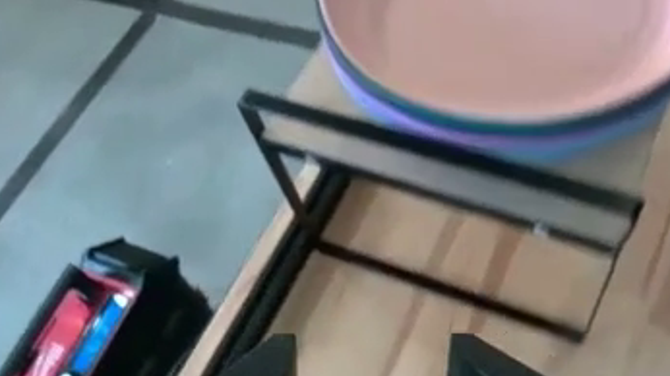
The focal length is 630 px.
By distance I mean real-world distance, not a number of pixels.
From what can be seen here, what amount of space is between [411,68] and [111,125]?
173.5 centimetres

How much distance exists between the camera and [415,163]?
12.50 inches

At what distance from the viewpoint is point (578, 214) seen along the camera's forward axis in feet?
0.941

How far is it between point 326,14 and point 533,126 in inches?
4.62

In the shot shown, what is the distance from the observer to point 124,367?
104.0cm

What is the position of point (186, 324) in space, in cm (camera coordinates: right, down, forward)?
(-28.3, 26.1, 117.3)

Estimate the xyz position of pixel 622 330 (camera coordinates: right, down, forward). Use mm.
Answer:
(189, 93, 406)

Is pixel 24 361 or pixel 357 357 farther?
pixel 24 361

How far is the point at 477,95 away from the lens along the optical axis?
302 mm

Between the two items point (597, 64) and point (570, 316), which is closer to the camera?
point (597, 64)

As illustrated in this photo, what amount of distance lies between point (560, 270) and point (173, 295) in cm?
83.6

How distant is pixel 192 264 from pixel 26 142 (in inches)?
30.91

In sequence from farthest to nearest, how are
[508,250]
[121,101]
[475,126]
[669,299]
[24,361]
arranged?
[121,101] > [24,361] > [508,250] > [669,299] > [475,126]

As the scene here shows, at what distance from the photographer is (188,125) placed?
5.998 ft

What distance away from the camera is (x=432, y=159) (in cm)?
29.4

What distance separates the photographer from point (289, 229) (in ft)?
1.573

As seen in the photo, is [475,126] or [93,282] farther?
[93,282]

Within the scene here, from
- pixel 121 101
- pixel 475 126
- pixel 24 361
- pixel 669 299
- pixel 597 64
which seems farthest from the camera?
pixel 121 101

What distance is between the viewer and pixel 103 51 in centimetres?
210.8

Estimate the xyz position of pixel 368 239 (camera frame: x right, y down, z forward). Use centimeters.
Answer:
(2.6, 4.0, 48.3)

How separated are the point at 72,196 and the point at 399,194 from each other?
149.1cm

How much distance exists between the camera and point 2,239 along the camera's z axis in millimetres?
1727

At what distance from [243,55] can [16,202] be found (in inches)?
31.27
